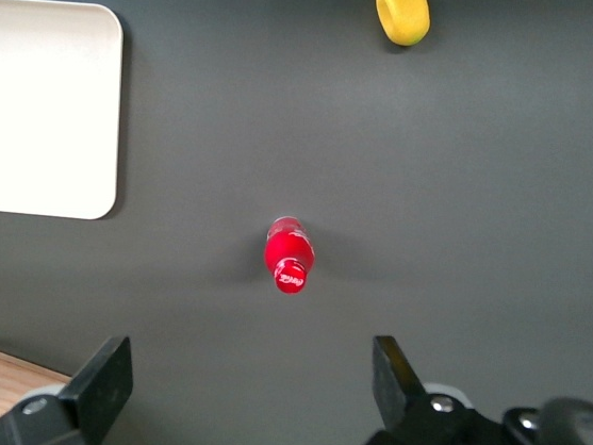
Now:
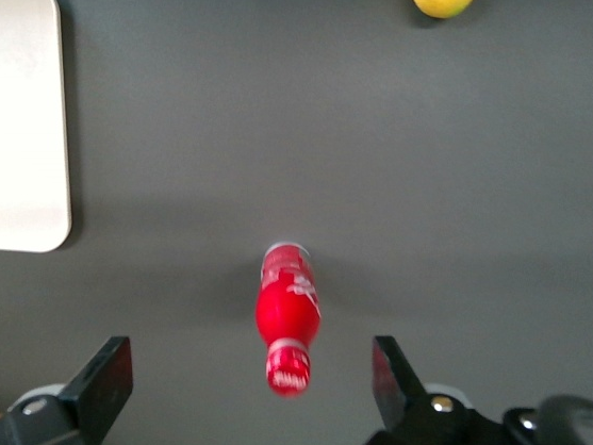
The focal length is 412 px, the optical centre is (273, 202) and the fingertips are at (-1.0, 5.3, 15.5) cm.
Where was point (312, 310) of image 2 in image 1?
[308, 248]
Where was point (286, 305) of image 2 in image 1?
[288, 242]
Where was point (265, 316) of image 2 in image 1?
[272, 252]
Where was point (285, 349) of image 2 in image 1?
[288, 261]
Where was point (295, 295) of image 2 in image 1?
[295, 236]
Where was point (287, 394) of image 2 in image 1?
[290, 288]
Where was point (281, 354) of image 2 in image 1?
[285, 264]
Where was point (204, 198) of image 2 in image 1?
[223, 179]
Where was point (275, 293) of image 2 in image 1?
[279, 237]
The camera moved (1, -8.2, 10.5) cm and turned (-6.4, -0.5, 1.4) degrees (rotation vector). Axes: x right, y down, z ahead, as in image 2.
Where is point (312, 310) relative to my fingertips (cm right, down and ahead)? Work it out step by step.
Same point in image 1: (308, 248)
Lens distortion: small
With the camera's turn undone = (308, 248) rotated by (6.4, 0.5, -1.4) degrees = (312, 201)
Shift in y = 201 - 310 = -109 px
Pixels from centre = 201 - 202 = -1 px
Depth = (focal length * move down - pixels from centre * move ahead) / shift = (412 * (-8.2) - (-1) * 10.5) / (-109) = (-3378.4 - (-10.5)) / (-109) = -3367.9 / (-109) = 30.9 cm
Right of the camera = (x - centre x) * depth / focal length = (312 - 273) * 30.9 / 412 = 2.9 cm
Down from the camera = (y - centre y) * depth / focal length = (310 - 202) * 30.9 / 412 = 8.1 cm
From the fingertips = (right, down, depth) - fingertips = (2.9, 8.1, 30.9) - (-1.0, 5.3, 15.5) = (3.9, 2.8, 15.4) cm
Between the fingers? no
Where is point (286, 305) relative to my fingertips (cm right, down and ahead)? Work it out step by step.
Same point in image 1: (288, 242)
Lens distortion: small
With the camera's turn undone = (288, 242) rotated by (6.4, 0.5, -1.4) degrees = (292, 195)
Shift in y = 195 - 305 = -110 px
Pixels from centre = 195 - 202 = -7 px
Depth = (focal length * move down - pixels from centre * move ahead) / shift = (412 * (-8.2) - (-7) * 10.5) / (-110) = (-3378.4 - (-73.5)) / (-110) = -3304.9 / (-110) = 30.0 cm
Right of the camera = (x - centre x) * depth / focal length = (286 - 273) * 30.0 / 412 = 0.9 cm
Down from the camera = (y - centre y) * depth / focal length = (305 - 202) * 30.0 / 412 = 7.5 cm
From the fingertips = (right, down, depth) - fingertips = (0.9, 7.5, 30.0) - (-1.0, 5.3, 15.5) = (1.9, 2.2, 14.5) cm
Between the fingers? no
